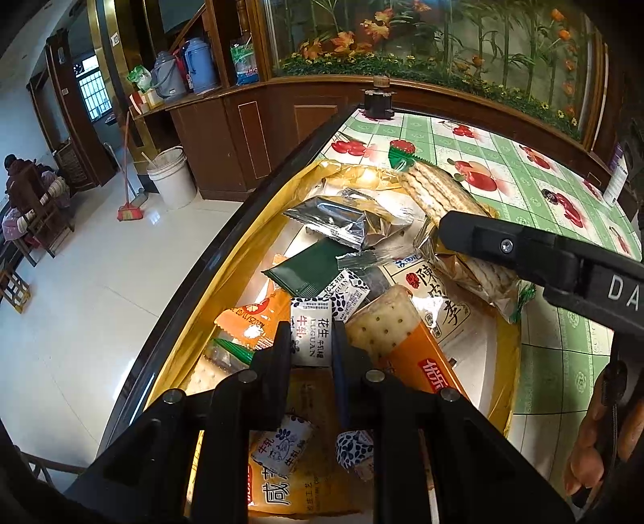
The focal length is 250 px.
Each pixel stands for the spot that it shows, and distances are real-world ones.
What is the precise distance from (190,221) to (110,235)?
0.884 meters

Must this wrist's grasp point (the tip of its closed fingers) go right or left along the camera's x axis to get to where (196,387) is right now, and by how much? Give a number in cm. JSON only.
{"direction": "left", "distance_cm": 6.0}

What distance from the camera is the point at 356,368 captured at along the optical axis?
8.2 centimetres

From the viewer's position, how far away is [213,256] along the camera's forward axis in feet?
0.706

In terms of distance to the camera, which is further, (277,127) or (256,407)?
(277,127)

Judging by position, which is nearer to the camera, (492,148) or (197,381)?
(197,381)

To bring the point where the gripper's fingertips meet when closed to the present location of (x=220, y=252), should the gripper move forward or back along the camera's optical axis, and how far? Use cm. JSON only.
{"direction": "forward", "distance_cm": 8.4}

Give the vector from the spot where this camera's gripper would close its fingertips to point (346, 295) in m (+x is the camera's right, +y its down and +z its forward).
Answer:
(0.020, -0.018, 0.002)

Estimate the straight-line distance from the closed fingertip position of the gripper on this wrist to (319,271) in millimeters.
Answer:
37

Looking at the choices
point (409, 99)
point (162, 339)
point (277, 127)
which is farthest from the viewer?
point (277, 127)

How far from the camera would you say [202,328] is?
0.134 metres

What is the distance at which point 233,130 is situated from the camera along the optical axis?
114.1cm

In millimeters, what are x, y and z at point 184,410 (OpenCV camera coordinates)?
(-38, 45, 59)

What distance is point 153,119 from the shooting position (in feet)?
4.251

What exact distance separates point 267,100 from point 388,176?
120.2 cm

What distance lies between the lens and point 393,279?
0.440 feet

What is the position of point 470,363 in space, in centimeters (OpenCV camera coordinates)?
(10.8, 6.6, 13.1)

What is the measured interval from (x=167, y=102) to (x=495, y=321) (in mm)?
1722

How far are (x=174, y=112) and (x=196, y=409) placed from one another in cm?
158.5

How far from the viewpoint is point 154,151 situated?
1.465 m

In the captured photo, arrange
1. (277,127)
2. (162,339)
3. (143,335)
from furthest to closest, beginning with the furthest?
(277,127) → (143,335) → (162,339)

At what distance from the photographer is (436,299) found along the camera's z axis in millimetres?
124

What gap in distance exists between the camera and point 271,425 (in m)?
0.062

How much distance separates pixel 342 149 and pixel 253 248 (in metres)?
0.235

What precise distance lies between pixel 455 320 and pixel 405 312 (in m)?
0.038

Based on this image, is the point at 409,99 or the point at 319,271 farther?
the point at 409,99

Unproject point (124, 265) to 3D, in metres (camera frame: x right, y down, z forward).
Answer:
(-1.227, 0.003, 1.319)
